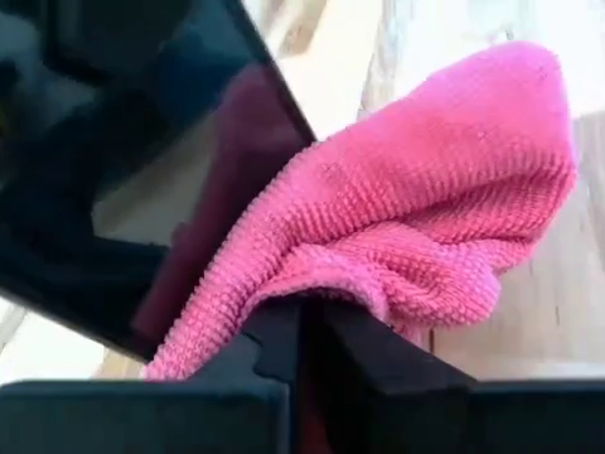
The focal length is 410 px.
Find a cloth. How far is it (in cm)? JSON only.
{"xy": [366, 296], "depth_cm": 8.9}
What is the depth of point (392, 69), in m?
0.225
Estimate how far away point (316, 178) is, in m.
0.106
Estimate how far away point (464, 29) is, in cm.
22.3
